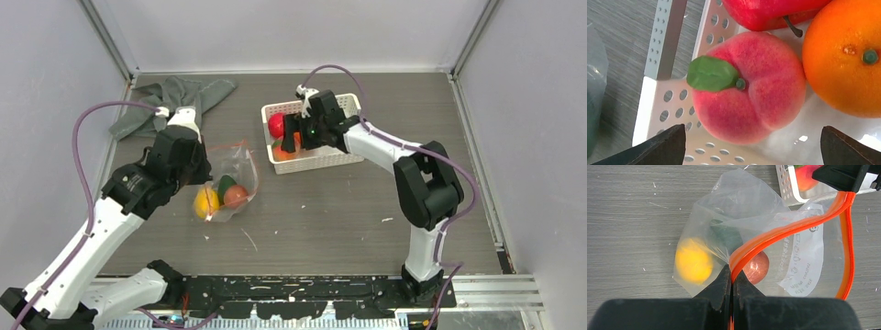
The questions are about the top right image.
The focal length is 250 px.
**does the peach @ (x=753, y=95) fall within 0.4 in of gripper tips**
no

